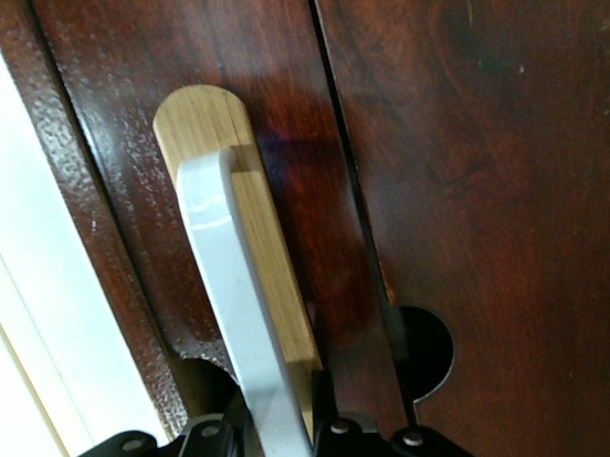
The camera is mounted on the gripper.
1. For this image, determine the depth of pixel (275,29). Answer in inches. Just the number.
5.2
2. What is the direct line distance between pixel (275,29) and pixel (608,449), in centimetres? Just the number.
20.8
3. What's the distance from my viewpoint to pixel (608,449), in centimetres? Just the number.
17.3
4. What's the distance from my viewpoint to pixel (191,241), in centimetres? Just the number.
11.6
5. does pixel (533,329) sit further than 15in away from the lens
no
